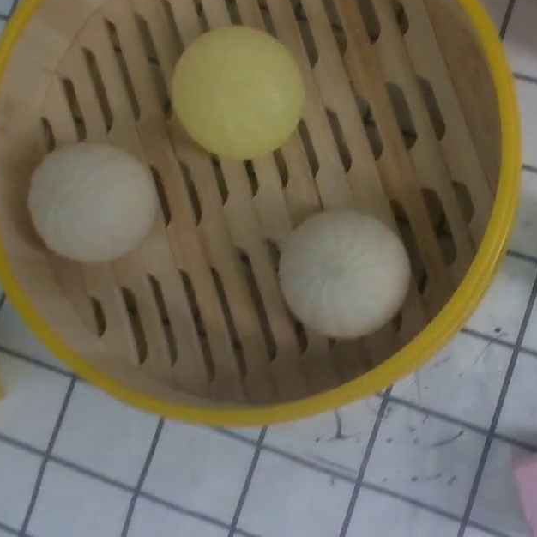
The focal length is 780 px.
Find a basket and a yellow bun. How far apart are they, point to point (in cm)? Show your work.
Basket: pixel (165, 323), depth ~ 35.1 cm
Yellow bun: pixel (238, 92), depth ~ 31.3 cm
Difference across the image ~ 10.5 cm
Depth difference = 35.1 - 31.3 = 3.8 cm
Straight-line distance = sqrt(difference across the image**2 + depth difference**2) = sqrt(10.5**2 + 3.8**2) = 11.2 cm
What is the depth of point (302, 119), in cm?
34.5
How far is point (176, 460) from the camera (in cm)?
36.5
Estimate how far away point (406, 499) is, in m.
0.344
